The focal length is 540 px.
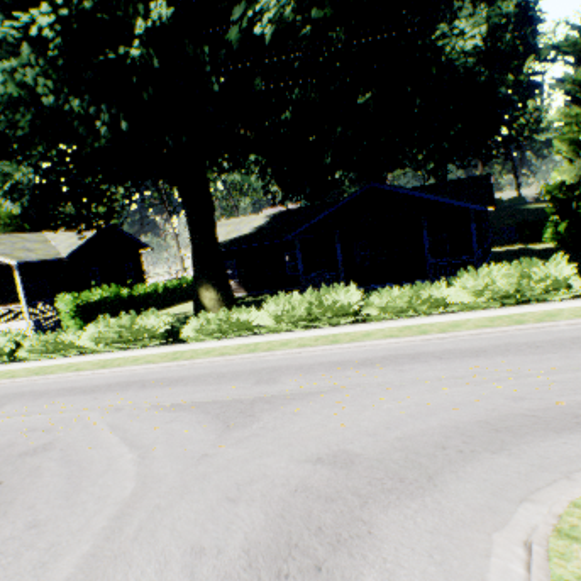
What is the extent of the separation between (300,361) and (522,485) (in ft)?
30.0

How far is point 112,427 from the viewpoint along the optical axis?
1128cm

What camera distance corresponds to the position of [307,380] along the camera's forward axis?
12.9 m

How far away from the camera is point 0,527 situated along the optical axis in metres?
7.26

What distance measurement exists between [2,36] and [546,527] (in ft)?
61.3

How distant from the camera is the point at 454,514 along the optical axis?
5876 mm

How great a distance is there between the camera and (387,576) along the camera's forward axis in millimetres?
4934

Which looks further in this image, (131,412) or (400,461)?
(131,412)

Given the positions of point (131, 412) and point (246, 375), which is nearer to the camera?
point (131, 412)

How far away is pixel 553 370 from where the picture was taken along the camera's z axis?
10719mm

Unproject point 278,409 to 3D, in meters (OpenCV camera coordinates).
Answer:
(-0.24, 2.48, 10.87)

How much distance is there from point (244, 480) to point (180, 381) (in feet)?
24.7

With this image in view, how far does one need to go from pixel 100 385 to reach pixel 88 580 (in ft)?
35.6

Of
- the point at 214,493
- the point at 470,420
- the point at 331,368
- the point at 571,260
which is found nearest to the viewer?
the point at 214,493

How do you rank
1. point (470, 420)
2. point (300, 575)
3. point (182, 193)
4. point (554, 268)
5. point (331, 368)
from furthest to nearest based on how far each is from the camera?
1. point (182, 193)
2. point (554, 268)
3. point (331, 368)
4. point (470, 420)
5. point (300, 575)

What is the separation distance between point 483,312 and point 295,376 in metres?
7.83

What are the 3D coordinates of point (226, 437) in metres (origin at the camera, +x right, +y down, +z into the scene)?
(-1.16, 2.72, 9.59)

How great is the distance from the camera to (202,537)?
20.3ft

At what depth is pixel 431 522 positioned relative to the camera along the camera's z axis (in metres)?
5.77

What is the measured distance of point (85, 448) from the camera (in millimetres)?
10188

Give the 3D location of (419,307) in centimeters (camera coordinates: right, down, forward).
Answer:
(445, 70, 1871)

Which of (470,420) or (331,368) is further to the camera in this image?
(331,368)

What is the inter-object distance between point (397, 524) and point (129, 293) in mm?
32742
